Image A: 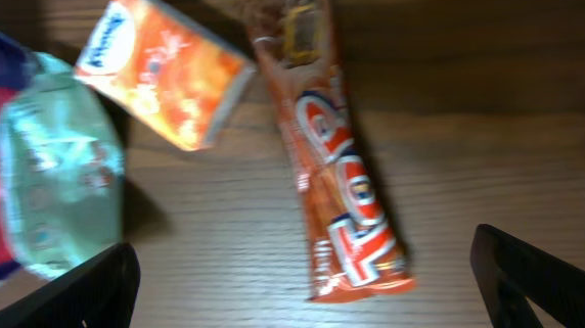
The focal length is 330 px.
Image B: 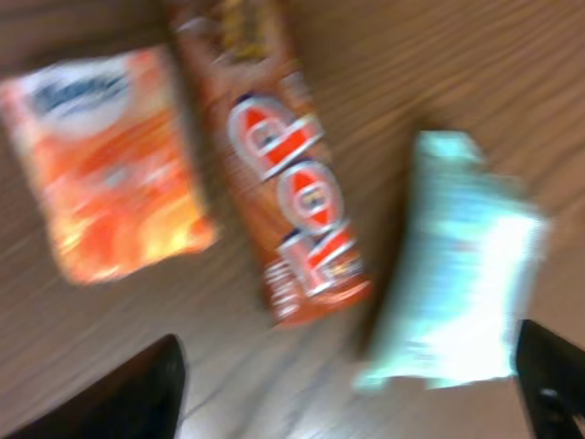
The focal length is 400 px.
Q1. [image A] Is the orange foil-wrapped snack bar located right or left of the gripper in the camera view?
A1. Left.

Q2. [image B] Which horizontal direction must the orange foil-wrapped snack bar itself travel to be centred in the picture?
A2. Right.

